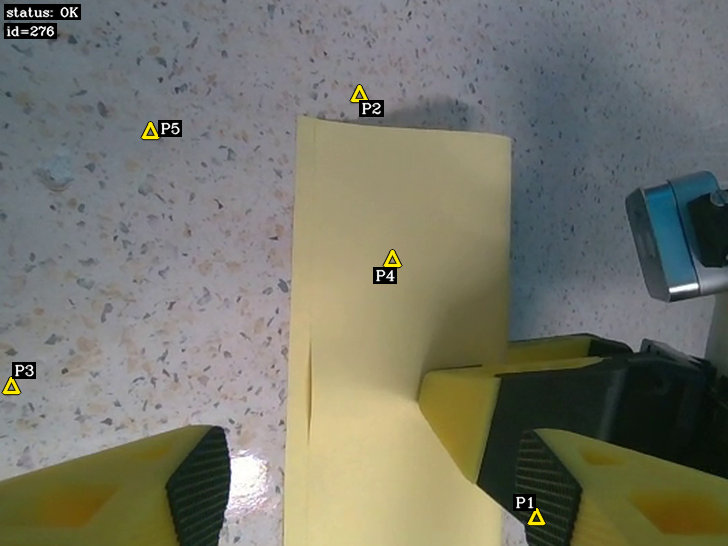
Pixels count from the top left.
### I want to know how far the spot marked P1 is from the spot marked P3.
about 119 millimeters

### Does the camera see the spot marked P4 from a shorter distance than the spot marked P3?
no

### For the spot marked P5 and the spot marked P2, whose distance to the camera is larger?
the spot marked P2

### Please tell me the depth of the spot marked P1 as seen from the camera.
about 91 millimeters

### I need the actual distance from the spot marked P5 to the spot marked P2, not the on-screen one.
about 77 millimeters

